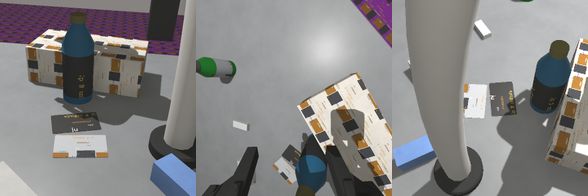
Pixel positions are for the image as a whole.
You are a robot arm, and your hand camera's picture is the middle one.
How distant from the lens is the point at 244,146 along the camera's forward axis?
432mm

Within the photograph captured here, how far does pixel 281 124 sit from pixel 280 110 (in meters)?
0.042

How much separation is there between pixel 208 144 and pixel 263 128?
0.284m

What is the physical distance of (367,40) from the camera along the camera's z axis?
0.879ft

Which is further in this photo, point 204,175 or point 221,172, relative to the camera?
point 204,175

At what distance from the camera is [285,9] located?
1.018ft

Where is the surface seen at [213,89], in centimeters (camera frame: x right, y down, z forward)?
(-29.0, -3.1, 43.1)

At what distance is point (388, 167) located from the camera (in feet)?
0.731

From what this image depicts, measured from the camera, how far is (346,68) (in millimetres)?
290

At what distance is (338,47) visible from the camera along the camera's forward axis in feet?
0.943

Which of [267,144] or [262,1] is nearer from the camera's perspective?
[262,1]

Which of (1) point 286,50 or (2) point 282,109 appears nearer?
(1) point 286,50

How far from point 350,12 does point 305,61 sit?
0.144m

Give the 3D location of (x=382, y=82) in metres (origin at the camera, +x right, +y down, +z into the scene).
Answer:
(0.202, -0.035, 0.272)

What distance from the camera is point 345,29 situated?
0.277 metres

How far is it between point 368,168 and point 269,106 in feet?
0.934

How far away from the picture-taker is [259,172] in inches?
16.97
